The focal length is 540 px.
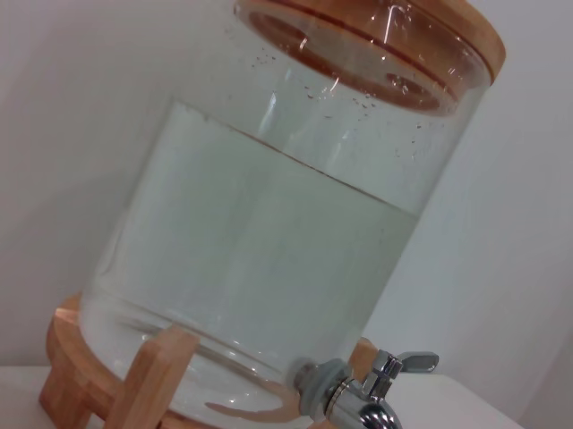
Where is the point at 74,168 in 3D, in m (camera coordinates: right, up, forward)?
(-0.136, 0.032, 0.363)

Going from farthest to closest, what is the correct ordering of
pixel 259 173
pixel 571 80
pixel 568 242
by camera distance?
pixel 568 242 → pixel 571 80 → pixel 259 173

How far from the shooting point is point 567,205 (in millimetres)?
820

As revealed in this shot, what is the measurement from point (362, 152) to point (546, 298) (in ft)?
2.660

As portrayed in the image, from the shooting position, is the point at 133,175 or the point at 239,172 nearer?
the point at 239,172

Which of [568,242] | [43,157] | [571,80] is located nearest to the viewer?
[43,157]

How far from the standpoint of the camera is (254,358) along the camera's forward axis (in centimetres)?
26.8

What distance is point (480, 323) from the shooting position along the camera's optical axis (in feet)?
2.733

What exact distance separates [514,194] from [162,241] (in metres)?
0.596

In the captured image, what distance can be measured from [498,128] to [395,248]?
45.3cm

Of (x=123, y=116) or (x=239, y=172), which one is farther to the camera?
(x=123, y=116)

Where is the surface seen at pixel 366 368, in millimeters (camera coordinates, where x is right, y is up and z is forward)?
(53, -94, 340)

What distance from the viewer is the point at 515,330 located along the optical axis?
90.4 centimetres

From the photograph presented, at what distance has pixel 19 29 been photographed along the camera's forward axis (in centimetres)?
31.4

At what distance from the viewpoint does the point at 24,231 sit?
0.361 m

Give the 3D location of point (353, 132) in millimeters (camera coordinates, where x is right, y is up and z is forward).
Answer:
(31, 36, 234)

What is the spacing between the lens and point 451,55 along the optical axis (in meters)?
0.235

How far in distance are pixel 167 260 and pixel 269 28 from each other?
0.118m

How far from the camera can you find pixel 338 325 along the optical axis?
0.869ft

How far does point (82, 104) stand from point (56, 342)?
0.536 feet

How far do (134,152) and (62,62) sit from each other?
7.5 centimetres

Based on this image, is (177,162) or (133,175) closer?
(177,162)

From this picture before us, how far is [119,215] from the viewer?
1.298 feet
